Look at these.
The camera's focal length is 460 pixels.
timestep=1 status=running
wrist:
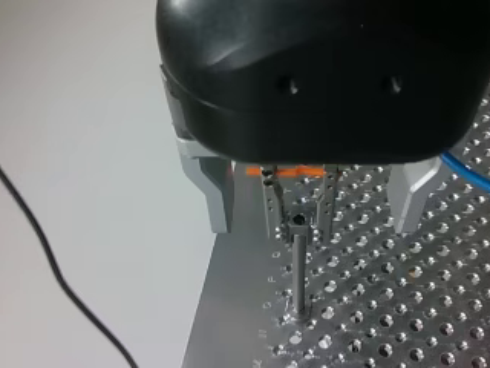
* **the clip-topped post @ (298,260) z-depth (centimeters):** 25.6
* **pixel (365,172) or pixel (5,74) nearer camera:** pixel (365,172)
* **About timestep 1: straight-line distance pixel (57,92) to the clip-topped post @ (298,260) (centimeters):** 35.5
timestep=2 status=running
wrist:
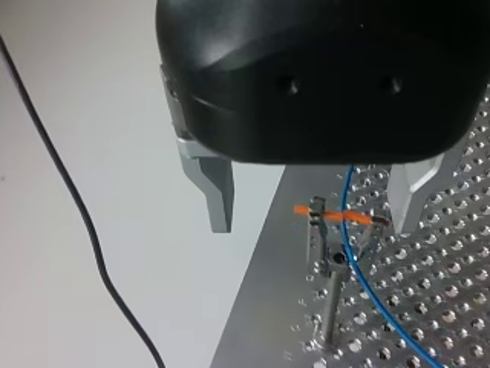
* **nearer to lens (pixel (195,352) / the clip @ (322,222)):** clip @ (322,222)
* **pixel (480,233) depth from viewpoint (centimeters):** 36.1
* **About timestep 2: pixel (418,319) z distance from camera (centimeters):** 32.5
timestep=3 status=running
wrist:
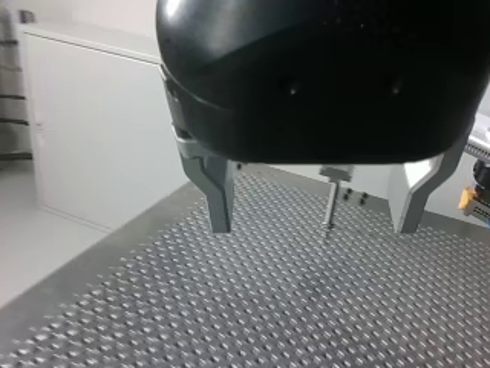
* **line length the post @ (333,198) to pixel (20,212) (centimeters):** 161.8
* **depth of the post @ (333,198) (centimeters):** 69.9
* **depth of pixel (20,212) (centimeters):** 194.4
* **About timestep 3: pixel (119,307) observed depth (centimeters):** 51.1
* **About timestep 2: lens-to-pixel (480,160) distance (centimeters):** 40.3
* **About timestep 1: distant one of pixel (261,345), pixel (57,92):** pixel (57,92)
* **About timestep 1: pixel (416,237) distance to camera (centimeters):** 34.7
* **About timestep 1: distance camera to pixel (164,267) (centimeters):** 36.2
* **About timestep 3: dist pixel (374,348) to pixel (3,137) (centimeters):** 214.6
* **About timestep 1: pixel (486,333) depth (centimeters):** 30.1
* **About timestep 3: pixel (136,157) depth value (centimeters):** 166.9
